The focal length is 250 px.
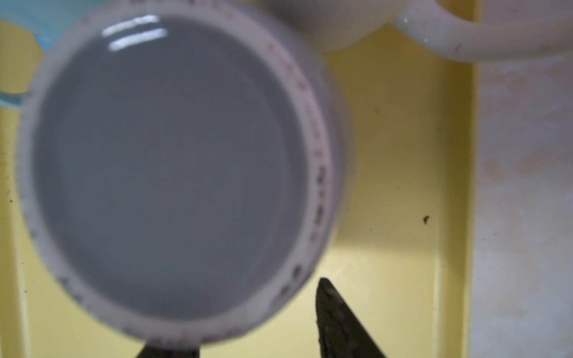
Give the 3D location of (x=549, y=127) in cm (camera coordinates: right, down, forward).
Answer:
(12.4, -2.4, 13.4)

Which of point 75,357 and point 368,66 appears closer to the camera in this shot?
point 368,66

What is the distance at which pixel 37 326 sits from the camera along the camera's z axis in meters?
0.162

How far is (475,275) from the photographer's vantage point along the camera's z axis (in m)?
0.148

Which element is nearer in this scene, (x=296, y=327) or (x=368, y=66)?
(x=368, y=66)

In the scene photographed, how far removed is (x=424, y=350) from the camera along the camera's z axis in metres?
0.152

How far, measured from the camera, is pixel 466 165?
0.423 ft

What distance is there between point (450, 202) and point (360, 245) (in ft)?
0.157

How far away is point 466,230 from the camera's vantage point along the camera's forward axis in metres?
0.134

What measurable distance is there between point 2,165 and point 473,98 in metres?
0.269

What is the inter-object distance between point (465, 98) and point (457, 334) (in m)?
0.109

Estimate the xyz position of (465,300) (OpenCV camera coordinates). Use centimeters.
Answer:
(8.5, 5.4, 13.9)

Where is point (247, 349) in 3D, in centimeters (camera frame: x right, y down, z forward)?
(-2.5, 9.4, 15.9)

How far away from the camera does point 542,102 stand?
132mm

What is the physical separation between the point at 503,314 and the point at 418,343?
4.4 centimetres

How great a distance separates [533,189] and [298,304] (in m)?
0.130

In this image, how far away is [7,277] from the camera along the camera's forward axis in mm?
152

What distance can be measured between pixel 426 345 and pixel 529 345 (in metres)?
0.050

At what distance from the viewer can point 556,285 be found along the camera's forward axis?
14.7 centimetres

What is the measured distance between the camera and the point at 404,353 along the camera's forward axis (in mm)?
153
